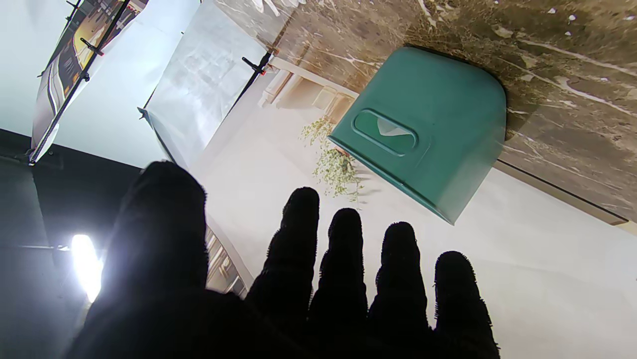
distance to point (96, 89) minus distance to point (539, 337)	190 centimeters
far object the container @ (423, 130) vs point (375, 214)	point (375, 214)
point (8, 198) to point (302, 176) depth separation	180 centimeters
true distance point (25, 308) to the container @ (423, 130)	334 centimeters
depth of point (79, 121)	259 centimeters
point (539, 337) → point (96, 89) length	321 centimeters
